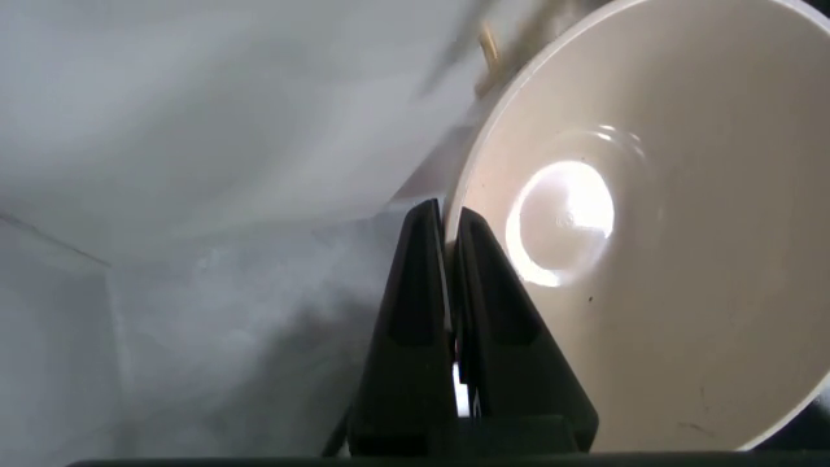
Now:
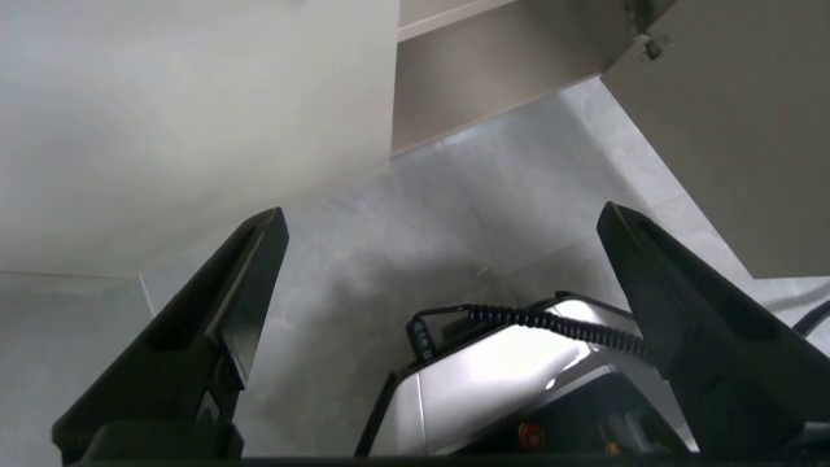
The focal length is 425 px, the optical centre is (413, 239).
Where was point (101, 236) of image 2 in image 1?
[143, 224]
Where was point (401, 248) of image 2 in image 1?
[366, 285]
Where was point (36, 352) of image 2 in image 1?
[40, 321]
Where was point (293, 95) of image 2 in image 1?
[364, 149]
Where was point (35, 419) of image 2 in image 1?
[31, 386]
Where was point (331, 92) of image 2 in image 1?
[386, 152]
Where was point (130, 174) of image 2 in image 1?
[218, 179]
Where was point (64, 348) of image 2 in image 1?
[56, 322]
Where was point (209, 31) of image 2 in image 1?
[354, 103]
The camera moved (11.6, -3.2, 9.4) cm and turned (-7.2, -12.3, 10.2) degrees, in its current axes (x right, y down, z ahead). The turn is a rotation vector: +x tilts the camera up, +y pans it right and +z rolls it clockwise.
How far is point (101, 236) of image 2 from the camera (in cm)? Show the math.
In image 1: (143, 224)
Lens distortion: small
With the camera's turn undone = (143, 224) rotated by (7.2, 12.3, -10.2) degrees = (253, 210)
Disparity in x = 253 − 101 = 152 px
Pixels from centre = 253 − 413 = -160 px
Depth = (focal length × move right − pixels from centre × move ahead) / disparity = (425 × 11.6 − (-160) × 9.4) / 152 = (4930 − (-1504)) / 152 = 6434 / 152 = 42.3 cm
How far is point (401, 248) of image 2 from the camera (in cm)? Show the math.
In image 1: (366, 285)
Lens distortion: small
With the camera's turn undone = (366, 285) rotated by (7.2, 12.3, -10.2) degrees = (461, 231)
Disparity in x = 461 − 401 = 60 px
Pixels from centre = 461 − 413 = 48 px
Depth = (focal length × move right − pixels from centre × move ahead) / disparity = (425 × 11.6 − 48 × 9.4) / 60 = (4930 − 451.2) / 60 = 4478.8 / 60 = 74.6 cm
